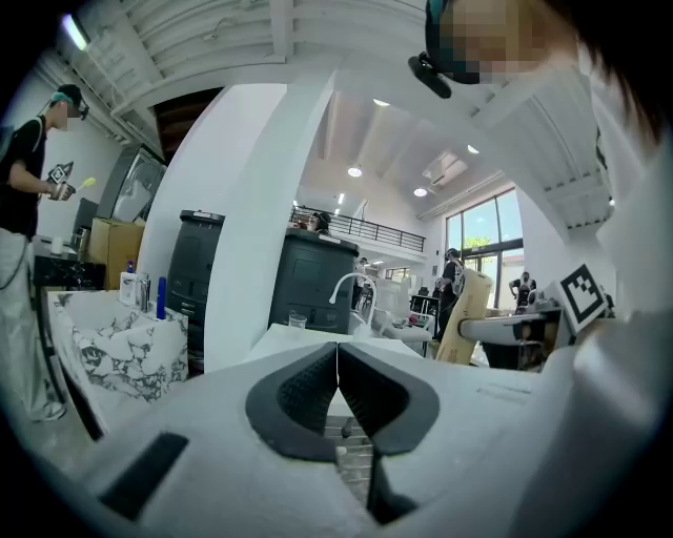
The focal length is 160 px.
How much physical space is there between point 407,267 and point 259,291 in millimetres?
7256

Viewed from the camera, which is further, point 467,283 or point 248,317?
point 248,317

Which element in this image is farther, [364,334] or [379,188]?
[379,188]

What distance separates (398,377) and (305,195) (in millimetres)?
6625

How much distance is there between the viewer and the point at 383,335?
1.329 meters

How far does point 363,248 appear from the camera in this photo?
20.410 feet

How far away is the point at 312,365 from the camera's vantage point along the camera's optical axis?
7.6 centimetres

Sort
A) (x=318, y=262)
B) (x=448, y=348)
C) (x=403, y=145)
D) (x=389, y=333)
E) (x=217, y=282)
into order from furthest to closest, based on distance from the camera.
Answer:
1. (x=403, y=145)
2. (x=389, y=333)
3. (x=318, y=262)
4. (x=217, y=282)
5. (x=448, y=348)

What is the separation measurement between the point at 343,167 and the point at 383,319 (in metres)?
6.120

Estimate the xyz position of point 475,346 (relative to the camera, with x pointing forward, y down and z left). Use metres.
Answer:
(0.158, 0.109, -0.186)

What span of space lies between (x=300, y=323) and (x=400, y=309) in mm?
1266

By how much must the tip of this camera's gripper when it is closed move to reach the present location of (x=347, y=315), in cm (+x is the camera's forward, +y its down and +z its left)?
(88.2, 27.3, -6.6)

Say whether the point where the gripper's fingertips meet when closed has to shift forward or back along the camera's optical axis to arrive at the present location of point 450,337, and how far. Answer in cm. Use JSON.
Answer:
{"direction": "forward", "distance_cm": 6.5}

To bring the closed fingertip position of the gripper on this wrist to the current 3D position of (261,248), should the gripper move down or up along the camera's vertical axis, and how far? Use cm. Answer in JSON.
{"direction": "up", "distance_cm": 11.8}

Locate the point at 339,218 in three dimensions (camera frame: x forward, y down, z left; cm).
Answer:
(622.6, -189.3, -12.4)

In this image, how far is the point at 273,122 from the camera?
60.8cm

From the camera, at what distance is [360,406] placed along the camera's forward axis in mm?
75

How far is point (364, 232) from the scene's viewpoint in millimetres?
6295

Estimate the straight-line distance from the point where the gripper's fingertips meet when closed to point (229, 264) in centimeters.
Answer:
61.5

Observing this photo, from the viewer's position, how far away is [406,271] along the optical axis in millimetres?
6876

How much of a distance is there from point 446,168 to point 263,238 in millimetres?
6221

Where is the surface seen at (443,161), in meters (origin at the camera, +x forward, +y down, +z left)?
(4.072, -3.406, -3.506)

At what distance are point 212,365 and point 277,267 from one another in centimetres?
54.4

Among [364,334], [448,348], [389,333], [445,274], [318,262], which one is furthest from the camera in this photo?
[445,274]

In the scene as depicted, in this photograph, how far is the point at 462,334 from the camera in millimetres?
165

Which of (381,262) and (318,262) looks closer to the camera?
(318,262)

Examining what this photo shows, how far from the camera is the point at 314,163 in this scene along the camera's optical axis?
5.520 m
